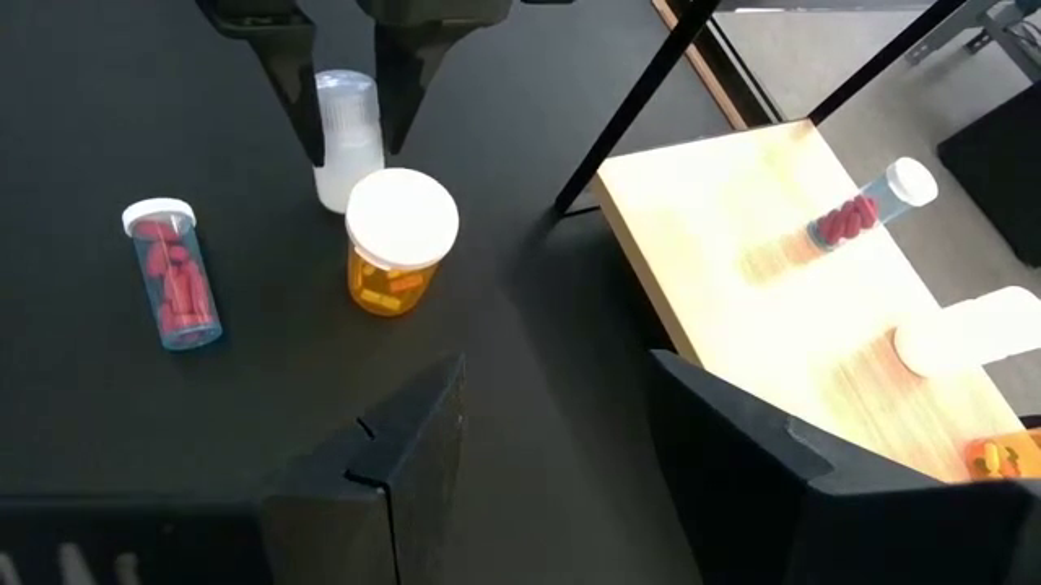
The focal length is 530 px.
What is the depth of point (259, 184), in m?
0.269
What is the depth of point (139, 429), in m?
0.209
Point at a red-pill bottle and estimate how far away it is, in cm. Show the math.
Position in the image: (156, 218)
Edge pixels: (151, 199), (200, 345)
Span in the image = √((200 - 151)² + (345 - 199)²) = 154 px
Physical span ≈ 6.6 cm
Depth = focal length × physical span / span in the image = 530 × 6.6 / 154 = 22.7 cm
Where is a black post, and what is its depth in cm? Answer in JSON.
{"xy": [680, 38], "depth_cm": 21.2}
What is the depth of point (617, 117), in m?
0.254
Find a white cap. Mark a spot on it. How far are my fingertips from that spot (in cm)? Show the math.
Where the fingertips would meet: at (569, 381), depth ≈ 10.9 cm
White cap: at (402, 213), depth ≈ 21.2 cm
Ahead = object depth - fingertip depth = 21.2 - 10.9 = 10.3 cm
Right of the fingertips ≈ -5.7 cm
Down from the fingertips ≈ -5.0 cm
Straight-line distance = √(ahead² + right² + down²) = √(10.3² + (-5.7)² + (-5.0)²) = 12.8 cm
